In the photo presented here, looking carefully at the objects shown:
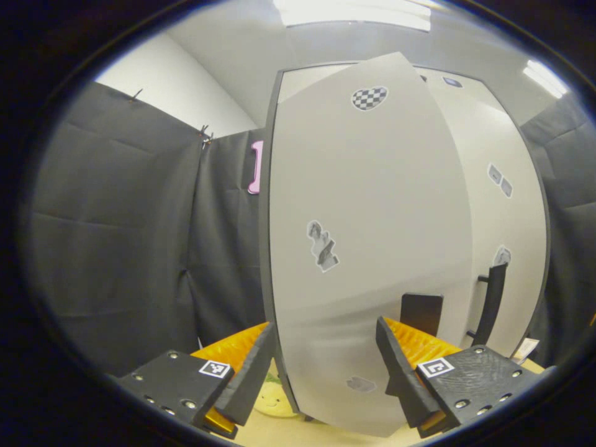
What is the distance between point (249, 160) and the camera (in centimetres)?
96.7

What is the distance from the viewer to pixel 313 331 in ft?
0.787

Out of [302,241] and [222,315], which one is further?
[222,315]

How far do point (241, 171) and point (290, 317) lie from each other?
87.6 cm

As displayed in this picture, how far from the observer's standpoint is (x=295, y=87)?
1.073ft

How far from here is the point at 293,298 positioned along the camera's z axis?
269 millimetres

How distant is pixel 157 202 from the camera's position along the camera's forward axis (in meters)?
0.761

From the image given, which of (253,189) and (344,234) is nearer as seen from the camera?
(344,234)

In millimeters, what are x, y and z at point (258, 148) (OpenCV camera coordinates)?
(-218, -443, 964)

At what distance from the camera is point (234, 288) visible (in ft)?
2.771

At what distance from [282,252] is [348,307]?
130mm

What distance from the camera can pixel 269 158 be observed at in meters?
0.326

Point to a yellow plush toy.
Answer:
[269,402]

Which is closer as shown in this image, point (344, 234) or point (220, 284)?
point (344, 234)

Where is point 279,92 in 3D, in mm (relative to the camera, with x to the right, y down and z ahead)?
(-54, -328, 350)

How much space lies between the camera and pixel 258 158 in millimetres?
954

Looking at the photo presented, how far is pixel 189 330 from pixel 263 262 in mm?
819

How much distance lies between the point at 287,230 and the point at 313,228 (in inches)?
1.85
